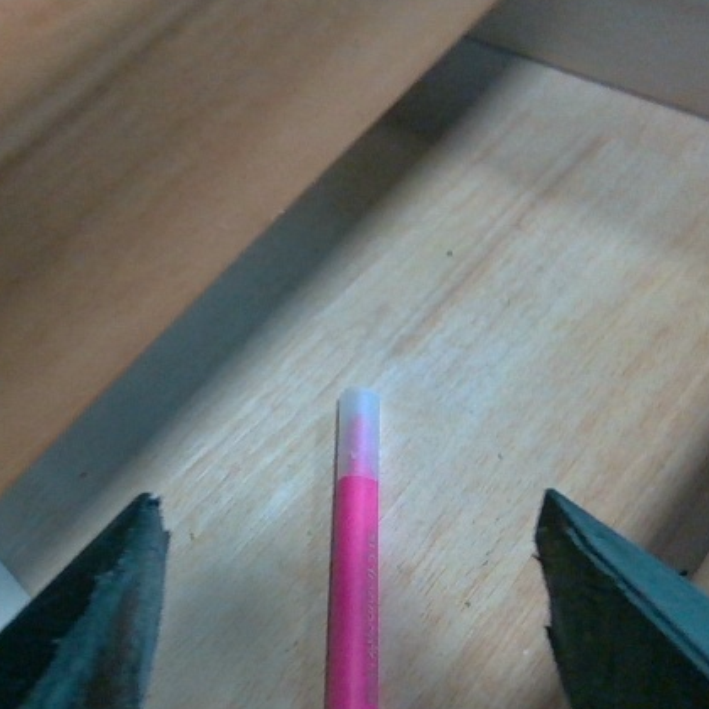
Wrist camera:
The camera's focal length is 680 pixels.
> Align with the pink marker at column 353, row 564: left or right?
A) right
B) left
A) right
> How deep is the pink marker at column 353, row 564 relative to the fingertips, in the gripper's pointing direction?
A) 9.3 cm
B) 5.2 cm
A) 9.3 cm
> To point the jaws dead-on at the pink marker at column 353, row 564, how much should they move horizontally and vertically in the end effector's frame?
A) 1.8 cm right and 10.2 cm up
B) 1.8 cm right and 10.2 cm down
B) 1.8 cm right and 10.2 cm down
